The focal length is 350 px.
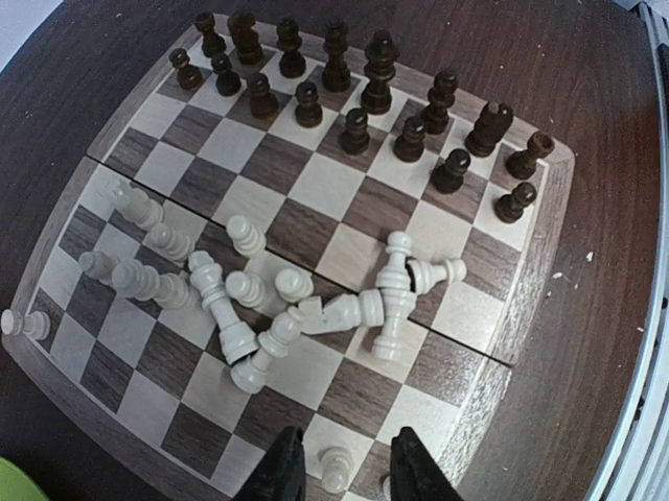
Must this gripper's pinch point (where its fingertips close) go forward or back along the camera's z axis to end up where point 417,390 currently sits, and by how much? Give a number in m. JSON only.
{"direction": "forward", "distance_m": 0.061}

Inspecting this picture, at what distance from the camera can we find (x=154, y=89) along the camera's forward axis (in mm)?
194

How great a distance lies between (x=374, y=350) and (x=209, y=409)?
0.279ft

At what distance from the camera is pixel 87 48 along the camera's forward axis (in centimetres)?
24.2

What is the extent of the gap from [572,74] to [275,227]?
0.282m

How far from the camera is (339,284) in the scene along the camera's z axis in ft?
0.542

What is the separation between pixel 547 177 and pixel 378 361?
0.143 m

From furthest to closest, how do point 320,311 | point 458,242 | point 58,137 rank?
point 58,137, point 458,242, point 320,311

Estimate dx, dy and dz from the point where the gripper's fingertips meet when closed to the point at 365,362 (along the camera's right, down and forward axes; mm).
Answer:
(9, -6, 64)

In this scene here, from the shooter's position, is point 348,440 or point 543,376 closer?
point 348,440

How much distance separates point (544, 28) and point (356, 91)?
22.5 cm

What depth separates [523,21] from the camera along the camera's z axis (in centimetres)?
24.8

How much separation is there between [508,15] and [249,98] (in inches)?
10.05

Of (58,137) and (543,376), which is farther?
(58,137)

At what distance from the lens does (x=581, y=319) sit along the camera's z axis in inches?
7.34

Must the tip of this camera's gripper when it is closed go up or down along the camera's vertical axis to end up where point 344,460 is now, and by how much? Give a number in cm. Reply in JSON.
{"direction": "down", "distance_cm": 4.0}

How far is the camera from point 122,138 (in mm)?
185

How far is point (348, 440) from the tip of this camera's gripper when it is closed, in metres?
0.064

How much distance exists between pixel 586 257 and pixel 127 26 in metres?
0.439

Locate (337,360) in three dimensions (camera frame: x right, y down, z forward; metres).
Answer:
(-0.003, 0.046, 0.157)

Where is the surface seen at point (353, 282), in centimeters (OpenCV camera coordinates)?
(0.4, 1.0, 16.5)

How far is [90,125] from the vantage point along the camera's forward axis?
218mm

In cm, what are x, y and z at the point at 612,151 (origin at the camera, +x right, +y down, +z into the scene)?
(21.4, -8.7, 21.6)

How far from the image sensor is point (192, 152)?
0.182m

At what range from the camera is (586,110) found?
225 mm

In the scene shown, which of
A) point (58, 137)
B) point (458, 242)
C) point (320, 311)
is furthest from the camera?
point (58, 137)

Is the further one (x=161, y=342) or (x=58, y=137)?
(x=58, y=137)
